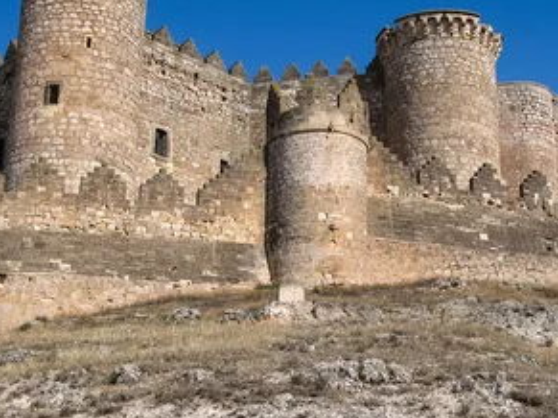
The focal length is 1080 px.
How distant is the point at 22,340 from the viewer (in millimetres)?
20884

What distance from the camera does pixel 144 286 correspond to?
2483 centimetres

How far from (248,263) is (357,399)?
1153 cm

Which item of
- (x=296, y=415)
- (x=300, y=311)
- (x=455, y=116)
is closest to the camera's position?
(x=296, y=415)

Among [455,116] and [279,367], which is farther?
[455,116]

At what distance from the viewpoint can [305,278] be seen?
25247mm

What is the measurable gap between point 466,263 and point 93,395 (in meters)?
14.4

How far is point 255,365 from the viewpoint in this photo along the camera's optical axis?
54.5ft

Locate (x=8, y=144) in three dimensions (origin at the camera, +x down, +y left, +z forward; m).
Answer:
(-1.63, 6.84, 27.40)

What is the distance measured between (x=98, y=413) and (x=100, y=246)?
10.7 meters

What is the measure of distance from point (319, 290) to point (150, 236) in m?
4.31

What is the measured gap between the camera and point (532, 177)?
30503 mm

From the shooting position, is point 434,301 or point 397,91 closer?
point 434,301

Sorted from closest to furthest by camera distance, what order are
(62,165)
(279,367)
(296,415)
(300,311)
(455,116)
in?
1. (296,415)
2. (279,367)
3. (300,311)
4. (62,165)
5. (455,116)

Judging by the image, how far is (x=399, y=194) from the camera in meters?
27.9

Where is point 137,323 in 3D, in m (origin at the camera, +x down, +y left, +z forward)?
(2.35, 2.93, 22.35)

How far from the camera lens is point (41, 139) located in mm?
26674

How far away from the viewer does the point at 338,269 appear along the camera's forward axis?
2532cm

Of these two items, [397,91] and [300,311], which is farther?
[397,91]

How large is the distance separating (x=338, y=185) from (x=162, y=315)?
5801 millimetres

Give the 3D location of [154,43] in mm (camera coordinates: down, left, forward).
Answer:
(-4898, 3677, 31832)

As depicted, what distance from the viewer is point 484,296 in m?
24.5

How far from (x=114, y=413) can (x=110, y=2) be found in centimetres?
1596
